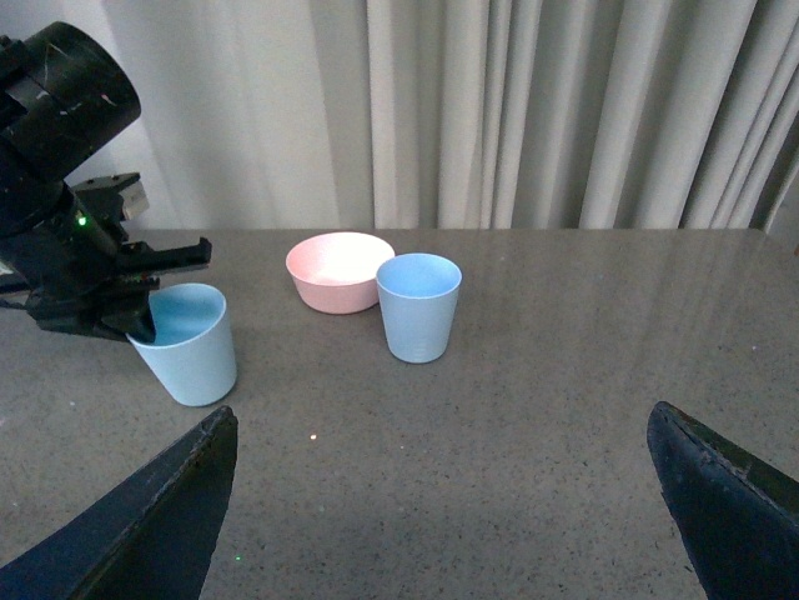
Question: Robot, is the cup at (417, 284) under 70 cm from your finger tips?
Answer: Yes

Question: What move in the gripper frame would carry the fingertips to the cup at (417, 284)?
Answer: 0.8 cm right, then 15.5 cm down, then 35.5 cm forward

